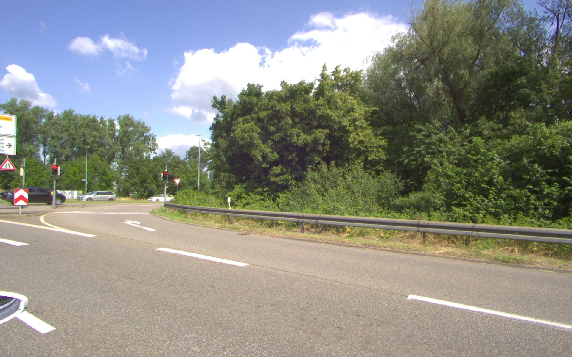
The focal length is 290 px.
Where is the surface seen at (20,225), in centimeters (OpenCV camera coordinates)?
(-998, 149, 1098)

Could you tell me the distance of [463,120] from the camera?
2374 cm

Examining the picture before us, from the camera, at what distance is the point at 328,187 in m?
17.6

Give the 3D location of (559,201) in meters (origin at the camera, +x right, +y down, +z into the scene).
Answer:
(8.76, 0.55, 9.39)

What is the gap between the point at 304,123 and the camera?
2459 centimetres

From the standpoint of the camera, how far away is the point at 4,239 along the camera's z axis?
8200mm

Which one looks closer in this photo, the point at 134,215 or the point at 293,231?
the point at 293,231

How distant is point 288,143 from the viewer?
24.7m

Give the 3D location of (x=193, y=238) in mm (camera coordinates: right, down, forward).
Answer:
(-2940, 1660, 9297)

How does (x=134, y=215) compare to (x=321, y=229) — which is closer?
(x=321, y=229)

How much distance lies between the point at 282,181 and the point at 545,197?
15064 mm

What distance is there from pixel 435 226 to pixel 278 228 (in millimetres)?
5461

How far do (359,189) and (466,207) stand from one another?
761 centimetres

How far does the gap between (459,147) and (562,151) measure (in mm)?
9162

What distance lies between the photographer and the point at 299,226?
11.2 m

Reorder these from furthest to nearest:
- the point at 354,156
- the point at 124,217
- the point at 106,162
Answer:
the point at 106,162
the point at 354,156
the point at 124,217

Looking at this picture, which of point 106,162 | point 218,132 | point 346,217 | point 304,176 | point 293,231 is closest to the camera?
point 346,217

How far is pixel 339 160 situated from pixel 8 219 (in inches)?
807

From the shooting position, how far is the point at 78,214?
15.7 metres

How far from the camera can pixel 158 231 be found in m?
10.6

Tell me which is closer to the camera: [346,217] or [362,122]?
[346,217]

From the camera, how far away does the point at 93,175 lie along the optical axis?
7674 centimetres

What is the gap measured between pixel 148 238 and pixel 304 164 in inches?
622
